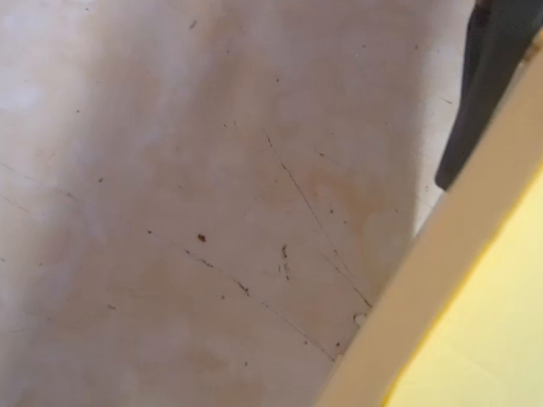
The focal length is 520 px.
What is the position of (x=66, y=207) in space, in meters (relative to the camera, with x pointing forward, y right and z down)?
(0.256, -0.099, 0.000)

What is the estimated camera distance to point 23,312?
9.67 inches

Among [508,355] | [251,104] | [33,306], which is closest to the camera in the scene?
[508,355]

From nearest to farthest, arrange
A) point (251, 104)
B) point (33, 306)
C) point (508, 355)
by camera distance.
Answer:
point (508, 355) → point (33, 306) → point (251, 104)

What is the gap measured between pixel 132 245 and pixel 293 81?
0.115 m

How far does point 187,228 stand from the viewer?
25.8cm

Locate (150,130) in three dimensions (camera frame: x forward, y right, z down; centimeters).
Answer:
(26.7, -6.2, -3.6)

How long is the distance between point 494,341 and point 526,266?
17 millimetres

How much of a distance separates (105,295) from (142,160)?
0.063 m

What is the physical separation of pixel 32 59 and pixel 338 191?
172 mm

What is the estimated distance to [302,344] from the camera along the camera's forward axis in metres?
0.251

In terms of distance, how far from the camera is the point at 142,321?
0.249 metres

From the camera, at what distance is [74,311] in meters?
0.247

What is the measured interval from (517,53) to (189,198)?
0.549 ft

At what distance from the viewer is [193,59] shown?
275 millimetres

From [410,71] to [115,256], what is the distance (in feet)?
0.588

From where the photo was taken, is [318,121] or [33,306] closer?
[33,306]

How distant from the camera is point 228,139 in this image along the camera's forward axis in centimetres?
26.8

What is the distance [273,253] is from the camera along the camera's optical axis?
0.259m

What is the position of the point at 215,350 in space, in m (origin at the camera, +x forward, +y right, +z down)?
(0.248, -0.026, 0.062)

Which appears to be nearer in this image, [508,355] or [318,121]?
[508,355]

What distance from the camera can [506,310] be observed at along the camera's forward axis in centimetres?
11.2
